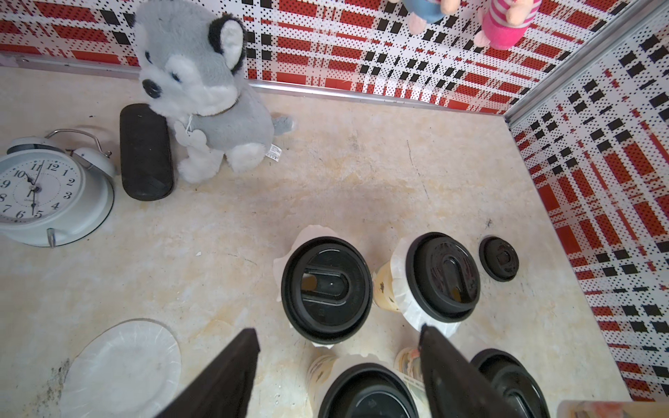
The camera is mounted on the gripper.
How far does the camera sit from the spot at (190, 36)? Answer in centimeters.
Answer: 23.9 centimeters.
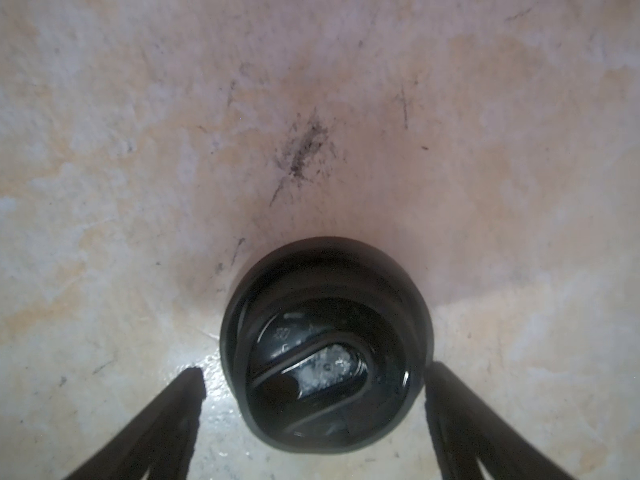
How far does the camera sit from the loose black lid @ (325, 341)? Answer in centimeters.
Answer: 9.9 centimeters.
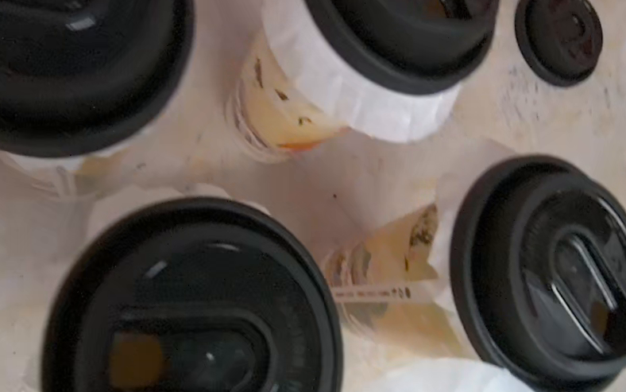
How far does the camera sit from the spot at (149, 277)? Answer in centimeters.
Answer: 14.2 centimeters.
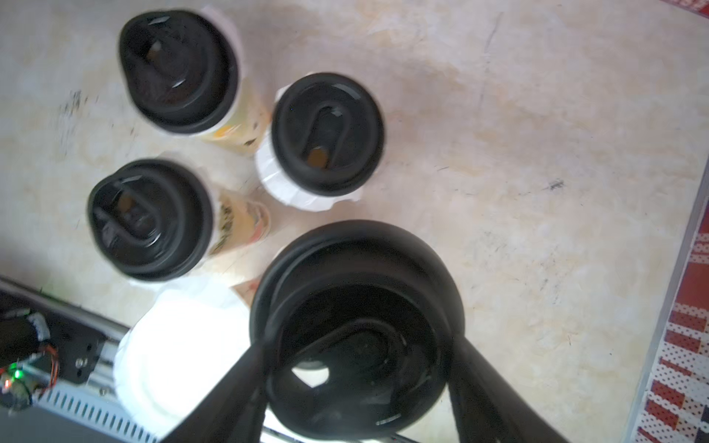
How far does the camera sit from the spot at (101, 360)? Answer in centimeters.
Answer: 36.1 centimeters.
